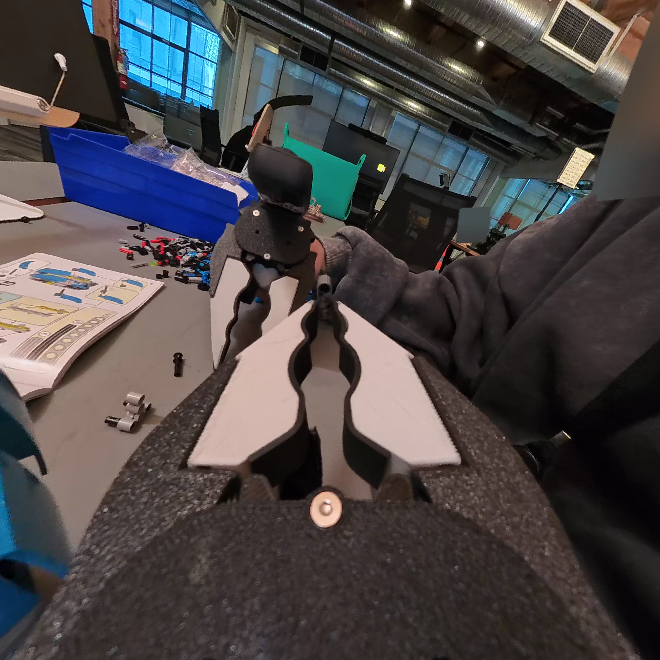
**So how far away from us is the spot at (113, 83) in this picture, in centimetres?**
137.5 cm

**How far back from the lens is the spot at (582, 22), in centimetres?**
252.1 cm

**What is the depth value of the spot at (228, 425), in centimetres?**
7.1 cm

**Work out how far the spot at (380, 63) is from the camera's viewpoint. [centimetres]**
457.3 cm

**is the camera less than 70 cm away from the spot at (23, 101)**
yes

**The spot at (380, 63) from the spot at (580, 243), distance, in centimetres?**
612.8 cm

